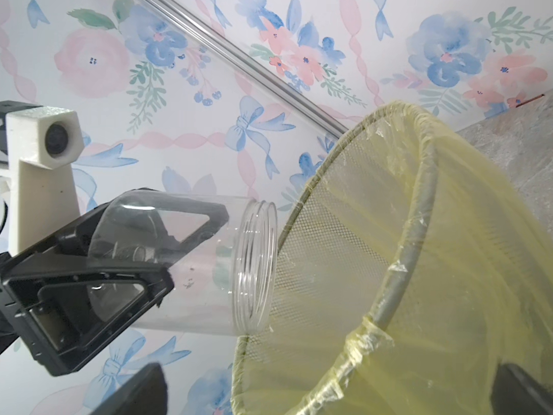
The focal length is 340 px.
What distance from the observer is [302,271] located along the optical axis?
39.5 centimetres

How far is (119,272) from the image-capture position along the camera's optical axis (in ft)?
0.72

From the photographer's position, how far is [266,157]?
34.99 inches

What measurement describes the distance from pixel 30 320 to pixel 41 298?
1.3cm

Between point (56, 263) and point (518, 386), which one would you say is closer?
point (518, 386)

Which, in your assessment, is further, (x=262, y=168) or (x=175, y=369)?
(x=262, y=168)

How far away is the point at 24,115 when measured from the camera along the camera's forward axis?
0.23 meters

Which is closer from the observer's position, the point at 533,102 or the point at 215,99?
the point at 533,102

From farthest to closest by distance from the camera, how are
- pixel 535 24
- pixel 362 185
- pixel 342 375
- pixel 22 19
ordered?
1. pixel 22 19
2. pixel 535 24
3. pixel 362 185
4. pixel 342 375

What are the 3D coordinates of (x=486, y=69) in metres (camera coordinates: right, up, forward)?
(0.369, 0.227, 0.534)

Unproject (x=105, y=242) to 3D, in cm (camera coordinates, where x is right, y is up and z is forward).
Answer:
(-10.3, -2.0, 23.6)

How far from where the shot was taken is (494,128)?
21.86 inches

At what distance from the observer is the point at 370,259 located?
38.8cm

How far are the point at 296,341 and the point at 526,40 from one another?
0.53 metres

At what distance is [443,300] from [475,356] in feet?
0.11

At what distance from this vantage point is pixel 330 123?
0.90 metres

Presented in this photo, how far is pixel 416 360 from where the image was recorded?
160mm

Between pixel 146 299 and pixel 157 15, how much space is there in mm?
809

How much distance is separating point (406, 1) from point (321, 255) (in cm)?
42.0

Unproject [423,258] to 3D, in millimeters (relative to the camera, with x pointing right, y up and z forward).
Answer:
(74, -24, 163)

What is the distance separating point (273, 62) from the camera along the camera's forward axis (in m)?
0.84

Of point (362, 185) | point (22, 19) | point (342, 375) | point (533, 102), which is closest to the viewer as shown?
point (342, 375)

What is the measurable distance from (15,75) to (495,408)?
2.949 ft
